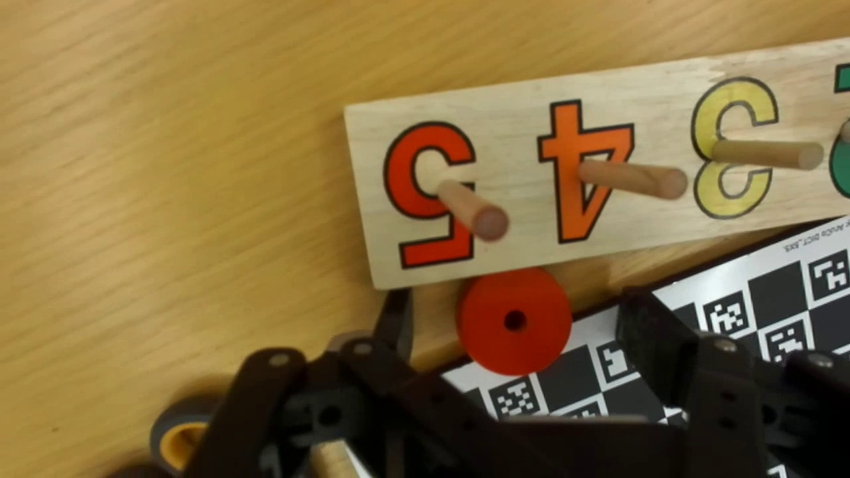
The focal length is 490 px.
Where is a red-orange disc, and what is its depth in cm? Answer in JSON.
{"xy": [514, 344], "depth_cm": 15.3}
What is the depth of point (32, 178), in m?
0.134
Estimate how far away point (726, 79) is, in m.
0.138
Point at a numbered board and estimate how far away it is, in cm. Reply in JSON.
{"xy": [509, 152], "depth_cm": 13.6}
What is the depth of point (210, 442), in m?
0.087
